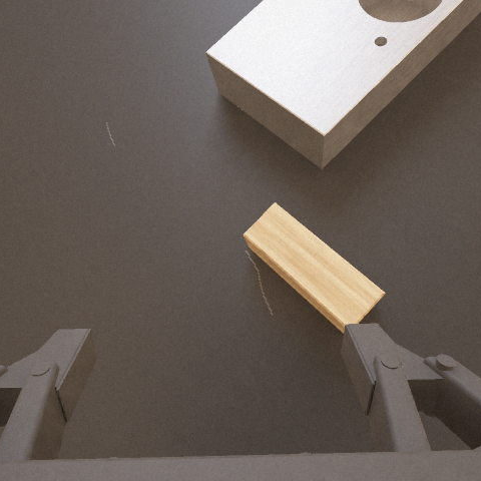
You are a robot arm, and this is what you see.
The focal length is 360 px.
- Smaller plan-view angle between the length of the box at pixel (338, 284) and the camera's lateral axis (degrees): 45°
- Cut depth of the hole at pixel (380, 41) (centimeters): 0.4 cm
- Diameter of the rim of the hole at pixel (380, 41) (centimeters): 0.6 cm
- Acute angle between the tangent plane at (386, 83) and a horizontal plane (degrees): 89°
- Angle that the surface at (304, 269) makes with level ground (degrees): 0°
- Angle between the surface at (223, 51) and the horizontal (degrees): 0°
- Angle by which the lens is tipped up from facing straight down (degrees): 21°
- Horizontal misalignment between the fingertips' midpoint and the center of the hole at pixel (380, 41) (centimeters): 15.9 cm
